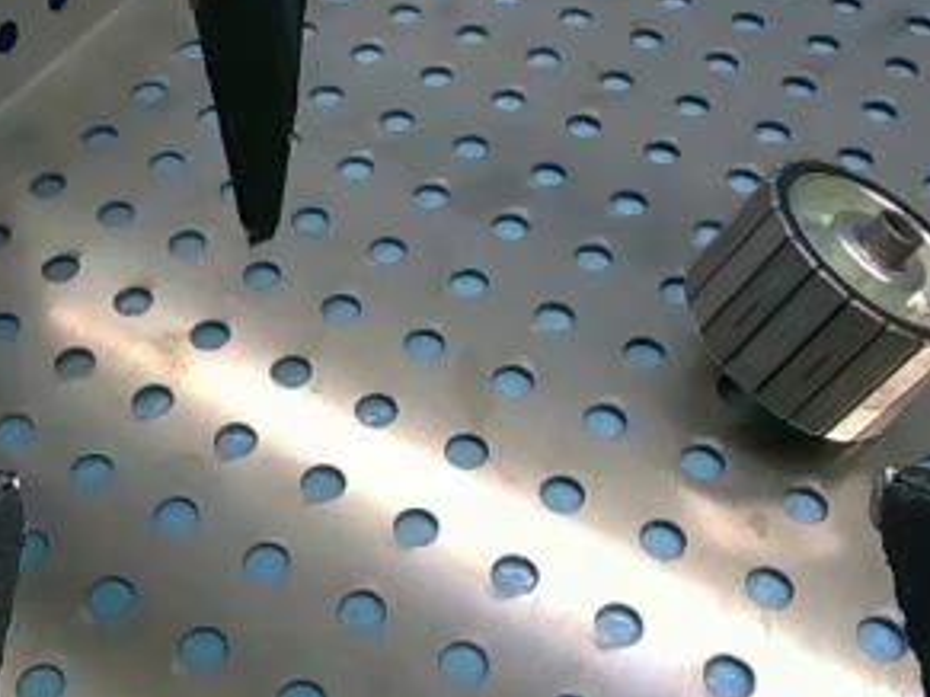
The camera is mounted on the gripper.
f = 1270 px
Find the depth of the metal roller at [829, 295]. I need it in cm. No need to be exact. Digits only. -> 17
Would you say the metal roller at [829, 295] is wider than 4.4 centimeters? (yes/no) -> No.
